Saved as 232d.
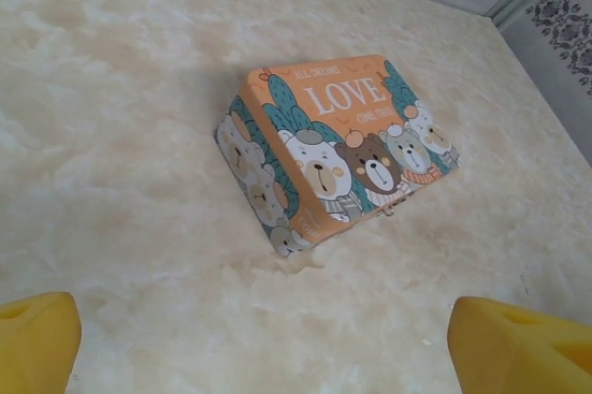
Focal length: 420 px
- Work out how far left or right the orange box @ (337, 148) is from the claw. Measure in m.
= right 0.053
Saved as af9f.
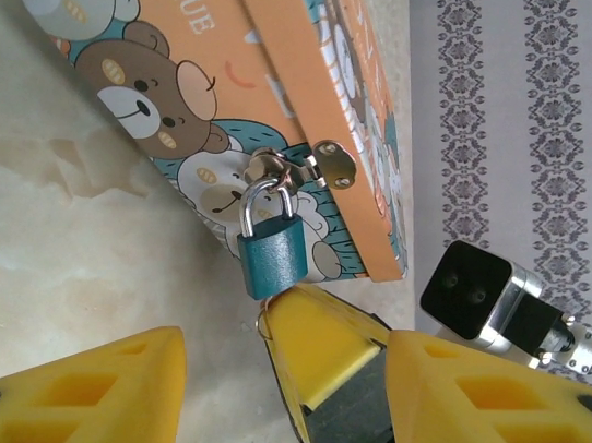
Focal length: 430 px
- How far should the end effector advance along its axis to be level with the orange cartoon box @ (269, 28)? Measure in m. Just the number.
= 0.050
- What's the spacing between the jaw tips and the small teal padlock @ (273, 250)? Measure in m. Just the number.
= 0.056
